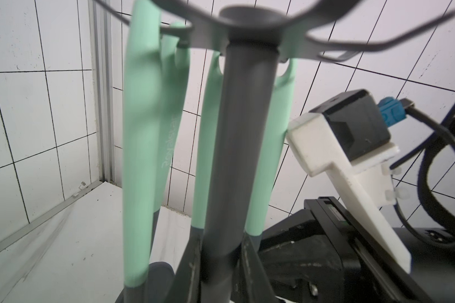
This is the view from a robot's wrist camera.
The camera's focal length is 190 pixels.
Prompt: The marble at 63,264: offset from the fingertips, in the hand frame?
Response: left 28.7 cm; down 26.0 cm; forward 14.4 cm

